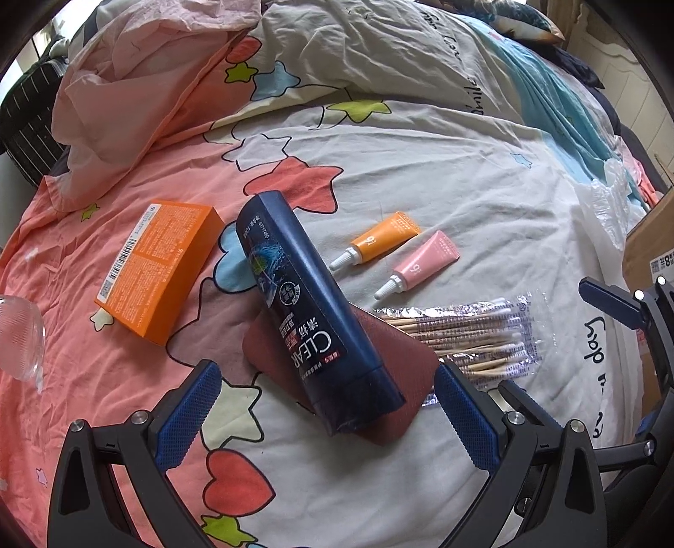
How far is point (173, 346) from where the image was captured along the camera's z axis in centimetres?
15.2

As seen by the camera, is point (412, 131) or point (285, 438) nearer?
point (285, 438)

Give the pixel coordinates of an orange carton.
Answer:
(161, 266)

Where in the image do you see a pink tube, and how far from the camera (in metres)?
[421, 264], 0.160 metres

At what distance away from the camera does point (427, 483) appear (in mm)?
113

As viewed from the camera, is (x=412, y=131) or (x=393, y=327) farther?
(x=412, y=131)

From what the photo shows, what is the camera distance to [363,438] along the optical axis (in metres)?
0.13

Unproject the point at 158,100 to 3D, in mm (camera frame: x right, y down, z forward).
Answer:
(-196, -218, 192)

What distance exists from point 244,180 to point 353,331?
0.17 m

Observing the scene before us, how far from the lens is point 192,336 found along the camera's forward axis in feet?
0.51

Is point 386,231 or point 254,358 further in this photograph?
point 386,231

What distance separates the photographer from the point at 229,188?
20.2cm

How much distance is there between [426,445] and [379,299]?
3.74 inches

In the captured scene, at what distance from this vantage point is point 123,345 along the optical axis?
0.15 metres

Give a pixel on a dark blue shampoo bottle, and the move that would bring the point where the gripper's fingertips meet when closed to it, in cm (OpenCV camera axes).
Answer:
[311,312], offset (-0.6, -2.5, -2.1)

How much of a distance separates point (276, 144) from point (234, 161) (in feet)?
0.14

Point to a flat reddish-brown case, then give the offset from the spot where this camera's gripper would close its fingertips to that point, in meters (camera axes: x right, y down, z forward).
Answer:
(412, 366), offset (0.045, 0.006, -0.003)

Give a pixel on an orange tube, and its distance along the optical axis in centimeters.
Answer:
(381,243), 16.8 centimeters

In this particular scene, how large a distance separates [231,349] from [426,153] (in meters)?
0.24

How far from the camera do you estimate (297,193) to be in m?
0.20

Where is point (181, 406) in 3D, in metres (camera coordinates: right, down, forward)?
(-0.052, 0.042, 0.075)

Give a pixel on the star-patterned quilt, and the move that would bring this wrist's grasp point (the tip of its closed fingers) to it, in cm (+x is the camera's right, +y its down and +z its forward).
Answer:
(442, 169), offset (10.8, -14.6, 7.6)

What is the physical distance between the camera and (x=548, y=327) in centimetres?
14.5
